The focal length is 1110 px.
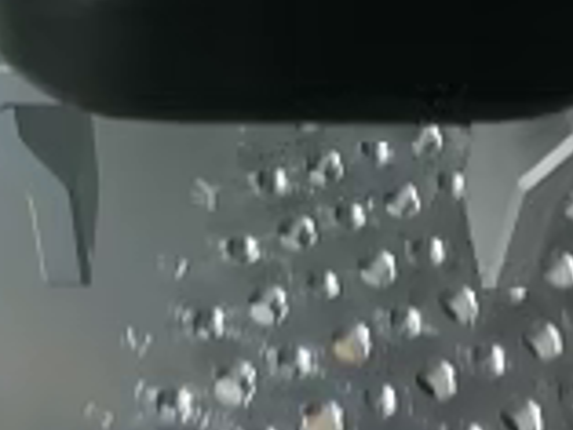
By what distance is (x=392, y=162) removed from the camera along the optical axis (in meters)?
0.28

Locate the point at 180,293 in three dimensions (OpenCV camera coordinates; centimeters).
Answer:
(-2.3, 1.7, 24.4)

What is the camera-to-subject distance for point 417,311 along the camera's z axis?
10.07 inches

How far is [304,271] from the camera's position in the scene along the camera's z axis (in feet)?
0.83

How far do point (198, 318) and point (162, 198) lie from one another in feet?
0.10

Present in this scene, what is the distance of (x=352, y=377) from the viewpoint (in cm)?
24.4

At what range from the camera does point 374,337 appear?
0.25m

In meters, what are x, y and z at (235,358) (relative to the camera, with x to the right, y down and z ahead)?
(-0.011, 0.031, 0.240)

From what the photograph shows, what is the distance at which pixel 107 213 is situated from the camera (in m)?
0.25

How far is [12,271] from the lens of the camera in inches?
9.34

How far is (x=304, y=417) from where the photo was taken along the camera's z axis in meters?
0.24

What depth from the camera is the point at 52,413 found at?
0.22 meters

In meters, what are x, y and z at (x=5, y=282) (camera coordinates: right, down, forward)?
(-0.061, 0.015, 0.236)
